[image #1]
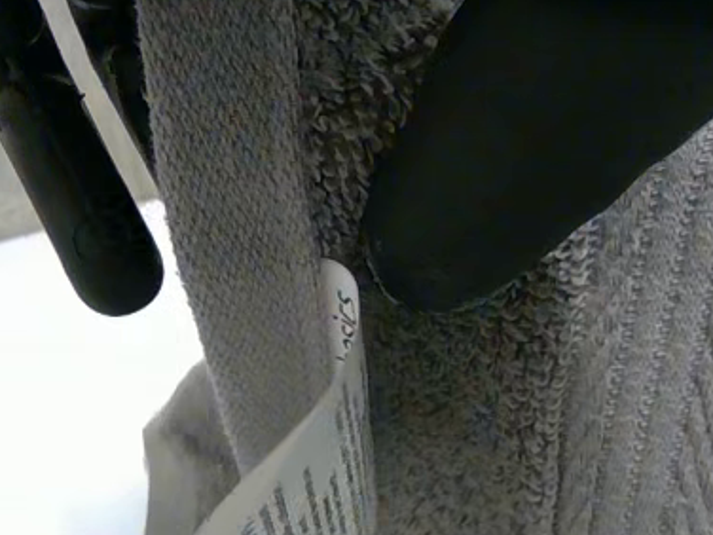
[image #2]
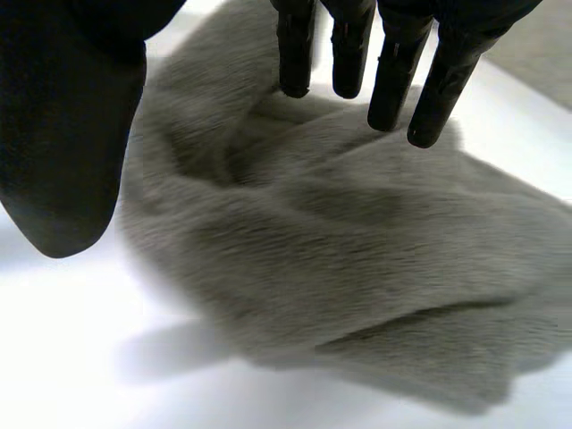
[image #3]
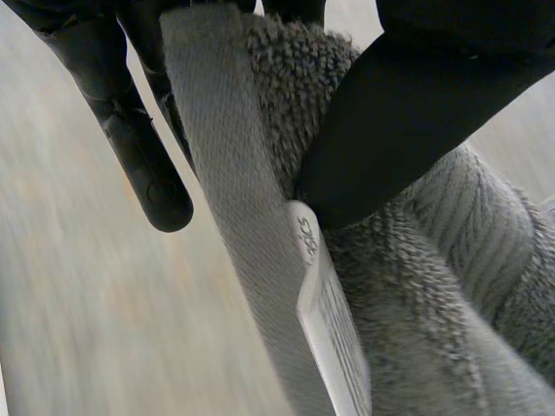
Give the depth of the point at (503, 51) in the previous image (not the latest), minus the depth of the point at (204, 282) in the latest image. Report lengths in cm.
16.0 cm

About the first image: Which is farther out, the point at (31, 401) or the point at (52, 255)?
The point at (52, 255)

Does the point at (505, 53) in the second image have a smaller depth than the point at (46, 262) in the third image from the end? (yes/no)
No

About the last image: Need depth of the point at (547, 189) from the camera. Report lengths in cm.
66.7 cm

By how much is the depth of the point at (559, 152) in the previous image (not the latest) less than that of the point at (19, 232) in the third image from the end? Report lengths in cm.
18.2 cm

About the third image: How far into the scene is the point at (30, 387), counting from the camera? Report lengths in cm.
52.1 cm

